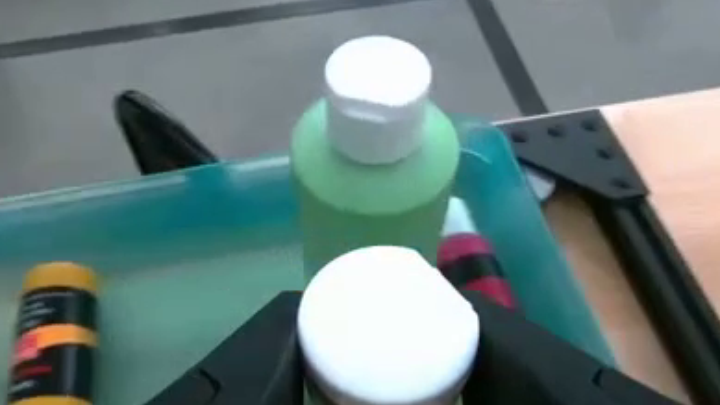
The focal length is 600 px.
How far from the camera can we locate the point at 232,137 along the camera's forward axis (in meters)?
1.506

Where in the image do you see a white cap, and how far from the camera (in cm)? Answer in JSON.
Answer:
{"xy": [387, 335], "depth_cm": 8.7}

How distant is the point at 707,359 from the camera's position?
0.275 meters

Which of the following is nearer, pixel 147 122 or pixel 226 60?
pixel 147 122

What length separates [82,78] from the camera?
1.627 meters

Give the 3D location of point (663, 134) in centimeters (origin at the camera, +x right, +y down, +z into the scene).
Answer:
(18.2, -4.1, 36.9)

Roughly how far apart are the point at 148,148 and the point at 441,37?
153.0 centimetres

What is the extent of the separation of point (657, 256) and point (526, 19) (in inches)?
65.13

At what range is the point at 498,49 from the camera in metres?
1.734

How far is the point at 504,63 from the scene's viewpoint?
1.697 meters

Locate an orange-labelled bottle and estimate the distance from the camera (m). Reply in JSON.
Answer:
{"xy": [50, 346], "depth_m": 0.255}

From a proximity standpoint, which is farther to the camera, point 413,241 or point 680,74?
point 680,74

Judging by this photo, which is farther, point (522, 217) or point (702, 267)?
point (702, 267)

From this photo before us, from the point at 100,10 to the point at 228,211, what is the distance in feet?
5.818

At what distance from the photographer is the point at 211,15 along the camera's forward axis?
1.800 metres

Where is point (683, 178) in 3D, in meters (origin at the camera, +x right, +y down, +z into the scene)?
(0.184, -0.014, 0.349)

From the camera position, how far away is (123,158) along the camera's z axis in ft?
4.795

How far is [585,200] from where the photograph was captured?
1.071 ft

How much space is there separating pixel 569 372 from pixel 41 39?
1972mm
